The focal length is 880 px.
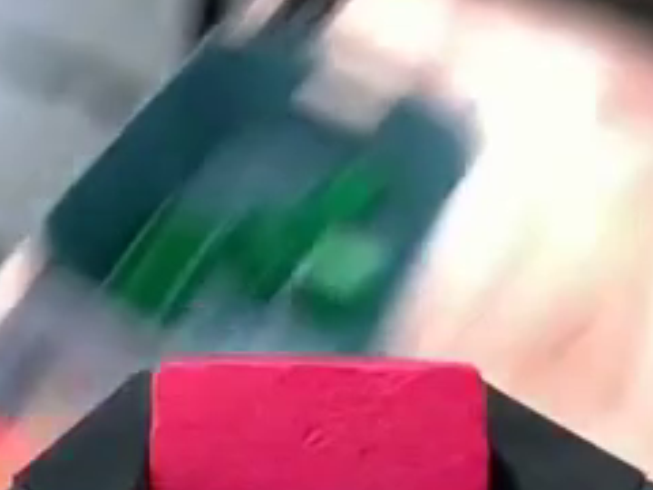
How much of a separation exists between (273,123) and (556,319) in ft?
0.599

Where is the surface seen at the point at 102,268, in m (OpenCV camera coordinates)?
(-0.106, 0.011, 0.404)

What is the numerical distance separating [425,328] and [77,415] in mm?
180

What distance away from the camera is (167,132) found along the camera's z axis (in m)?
0.428

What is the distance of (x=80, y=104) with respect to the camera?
5.696ft

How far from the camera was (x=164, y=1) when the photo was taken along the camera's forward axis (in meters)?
2.012

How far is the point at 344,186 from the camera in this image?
45.8cm

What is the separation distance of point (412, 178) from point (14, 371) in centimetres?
22.4

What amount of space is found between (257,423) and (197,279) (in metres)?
0.353

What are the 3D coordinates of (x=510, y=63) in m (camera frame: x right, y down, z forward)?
(0.120, -0.121, 0.615)

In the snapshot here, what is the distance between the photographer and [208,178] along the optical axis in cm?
48.0

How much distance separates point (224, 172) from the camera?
487 millimetres

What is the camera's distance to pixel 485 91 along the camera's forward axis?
23.31 inches

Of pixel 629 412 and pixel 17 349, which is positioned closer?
pixel 17 349

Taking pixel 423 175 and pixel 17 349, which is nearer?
pixel 17 349

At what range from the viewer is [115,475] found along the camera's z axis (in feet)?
0.244

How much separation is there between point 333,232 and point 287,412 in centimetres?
37.0

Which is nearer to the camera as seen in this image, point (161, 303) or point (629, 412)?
point (161, 303)

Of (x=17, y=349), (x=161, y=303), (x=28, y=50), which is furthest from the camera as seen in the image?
(x=28, y=50)

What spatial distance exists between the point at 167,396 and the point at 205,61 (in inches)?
15.03

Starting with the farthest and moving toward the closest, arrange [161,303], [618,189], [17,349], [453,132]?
[618,189], [453,132], [161,303], [17,349]

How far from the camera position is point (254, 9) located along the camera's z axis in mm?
588

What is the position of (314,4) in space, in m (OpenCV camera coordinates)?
(-0.011, -0.162, 0.600)
